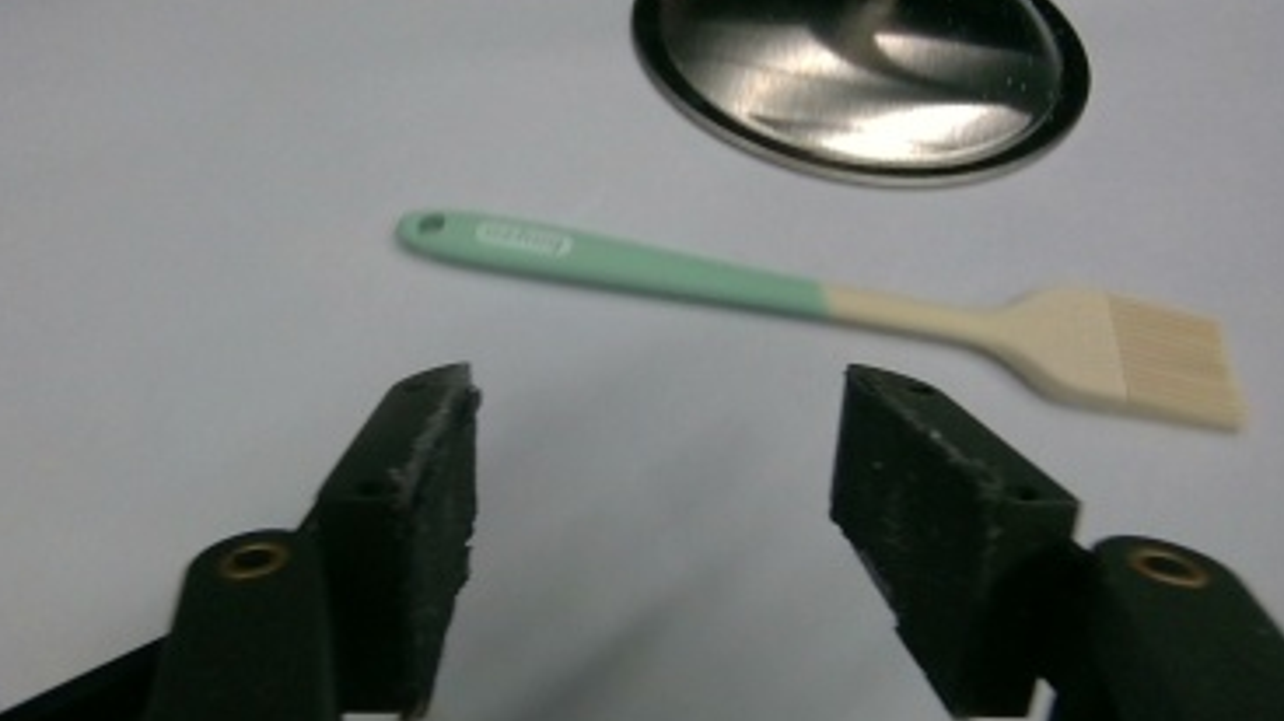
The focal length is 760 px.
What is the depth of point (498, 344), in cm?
18.7
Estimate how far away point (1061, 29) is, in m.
0.248
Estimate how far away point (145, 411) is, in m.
0.178
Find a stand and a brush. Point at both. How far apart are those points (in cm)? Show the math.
Stand: pixel (862, 57), depth ≈ 23.7 cm
Brush: pixel (830, 306), depth ≈ 18.8 cm
Difference in the image plane ≈ 8.7 cm
Depth difference = 23.7 - 18.8 = 4.9 cm
Total distance = sqrt(difference in the image plane^2 + depth difference^2) = sqrt(8.7^2 + 4.9^2) = 10.0 cm
